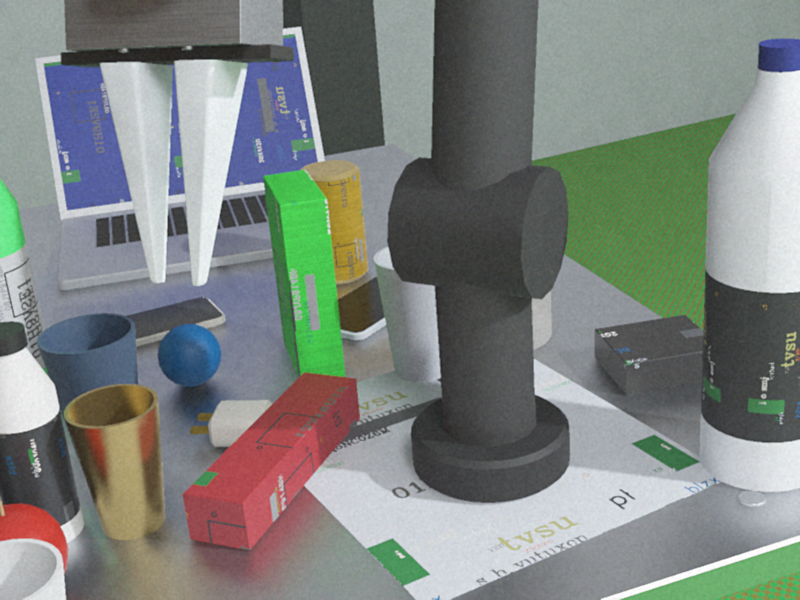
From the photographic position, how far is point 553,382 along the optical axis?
1.006 metres

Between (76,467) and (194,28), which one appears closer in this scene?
(194,28)

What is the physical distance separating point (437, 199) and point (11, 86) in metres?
2.728

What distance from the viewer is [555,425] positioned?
86.8cm

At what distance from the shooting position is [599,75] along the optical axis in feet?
13.581

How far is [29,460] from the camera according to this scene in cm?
80.1

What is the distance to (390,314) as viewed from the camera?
100.5 centimetres

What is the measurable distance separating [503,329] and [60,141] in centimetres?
89.3

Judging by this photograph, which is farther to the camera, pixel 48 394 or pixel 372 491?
pixel 372 491

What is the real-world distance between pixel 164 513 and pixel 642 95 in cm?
368.3

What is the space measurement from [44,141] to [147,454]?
2.697 metres

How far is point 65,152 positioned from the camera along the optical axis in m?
1.506

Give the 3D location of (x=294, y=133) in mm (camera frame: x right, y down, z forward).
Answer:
(-142, -225, 1563)

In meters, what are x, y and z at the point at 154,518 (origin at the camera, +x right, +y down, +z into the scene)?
(-0.177, 0.158, 0.837)

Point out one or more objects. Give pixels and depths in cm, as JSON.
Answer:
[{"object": "box", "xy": [271, 461], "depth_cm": 84.2}]

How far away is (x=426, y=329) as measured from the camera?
1.001 meters

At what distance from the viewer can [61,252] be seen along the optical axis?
137.7cm

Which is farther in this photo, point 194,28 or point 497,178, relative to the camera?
point 497,178
